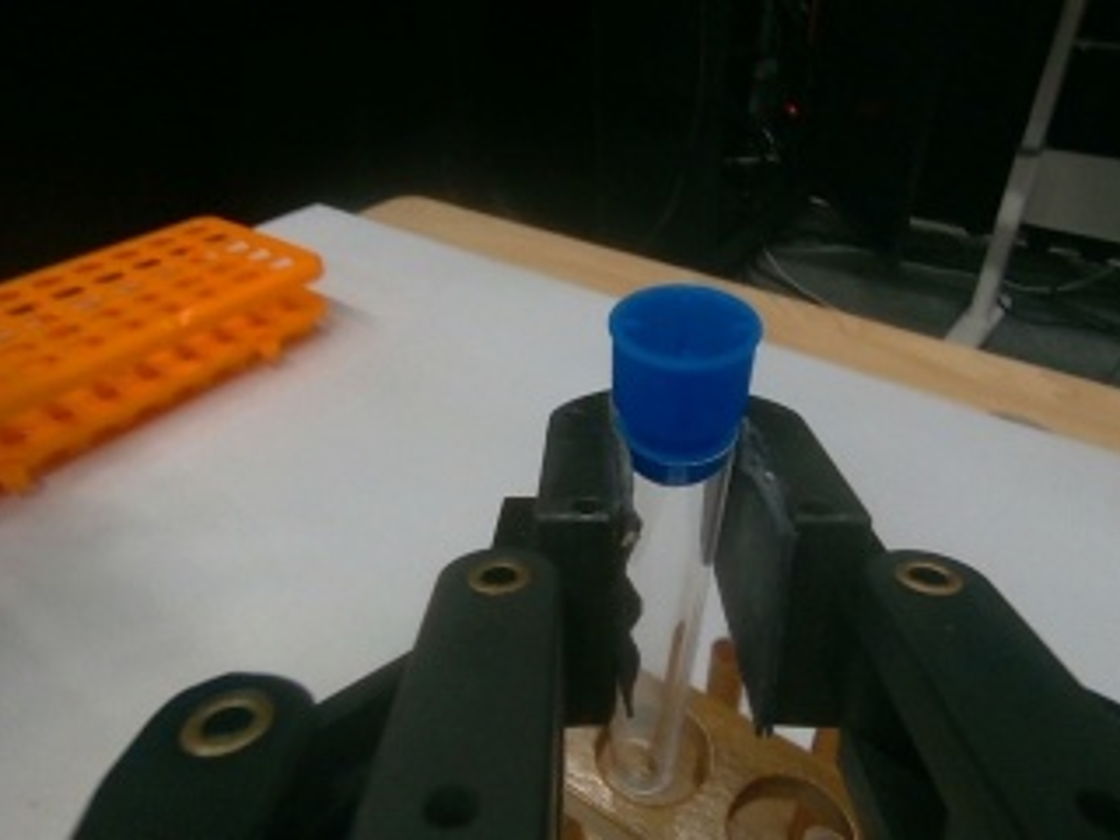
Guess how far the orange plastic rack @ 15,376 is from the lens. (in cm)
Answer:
The depth is 34.2 centimeters.
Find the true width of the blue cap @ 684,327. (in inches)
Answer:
Best guess: 0.5 inches.
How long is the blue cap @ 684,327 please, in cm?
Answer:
It comes to about 1.9 centimeters.
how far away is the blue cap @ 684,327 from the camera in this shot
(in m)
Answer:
Estimated at 0.069 meters.
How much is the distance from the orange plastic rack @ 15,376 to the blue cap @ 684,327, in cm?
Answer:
Somewhere around 38.4 centimeters.
